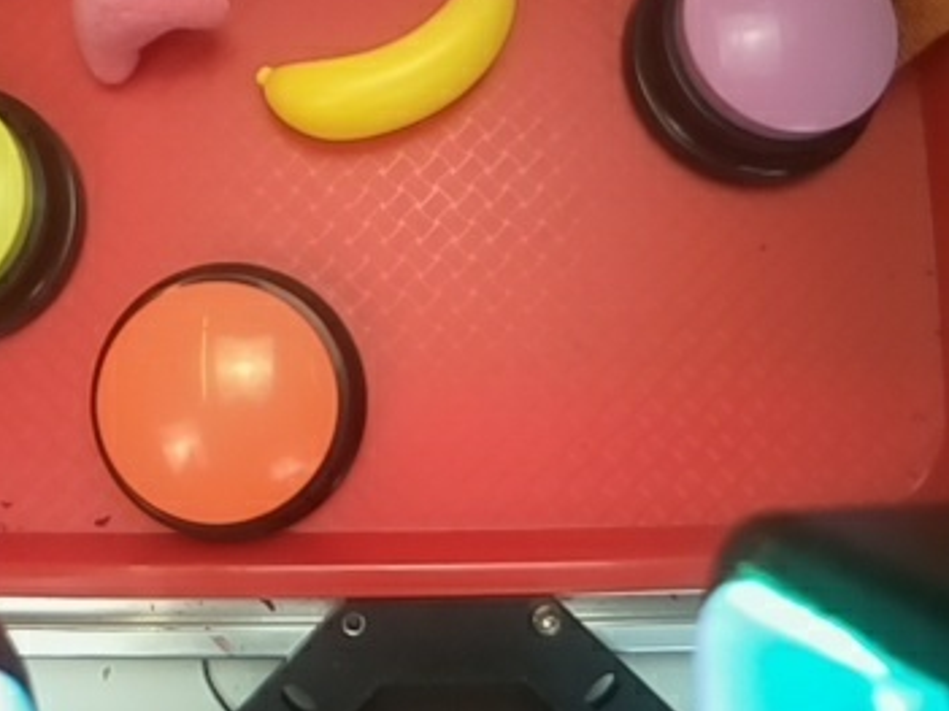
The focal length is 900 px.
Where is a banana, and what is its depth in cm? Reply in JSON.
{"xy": [396, 66], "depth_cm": 27.7}
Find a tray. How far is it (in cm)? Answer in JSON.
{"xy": [636, 409], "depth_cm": 29.2}
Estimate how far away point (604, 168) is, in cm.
29.8
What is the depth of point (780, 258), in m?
0.297
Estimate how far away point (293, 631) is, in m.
0.289
